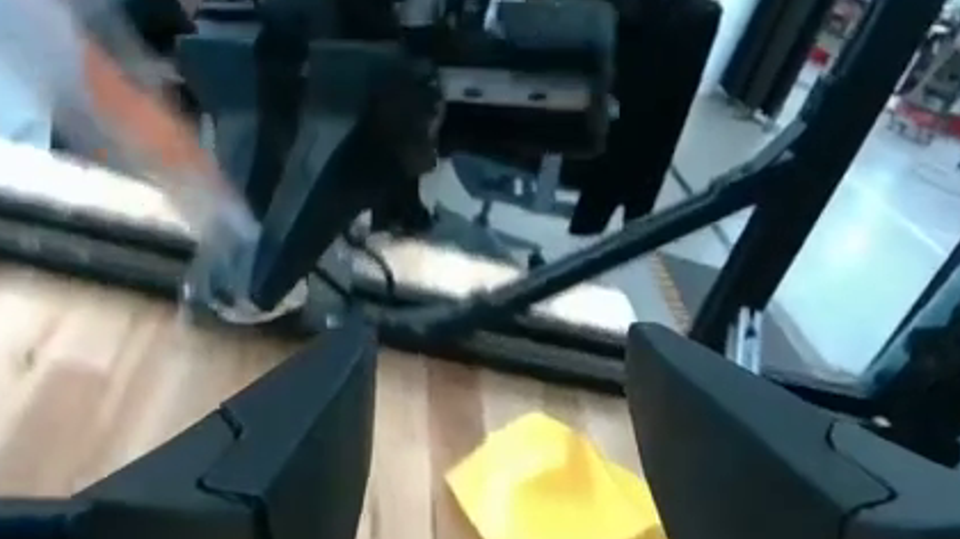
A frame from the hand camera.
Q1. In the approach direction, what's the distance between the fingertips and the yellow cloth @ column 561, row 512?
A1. Approximately 27.6 cm.

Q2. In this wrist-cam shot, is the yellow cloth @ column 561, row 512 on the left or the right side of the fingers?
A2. Right.

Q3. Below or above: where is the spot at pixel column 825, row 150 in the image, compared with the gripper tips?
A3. Above.

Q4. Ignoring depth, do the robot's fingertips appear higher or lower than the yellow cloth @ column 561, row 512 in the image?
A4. Higher.

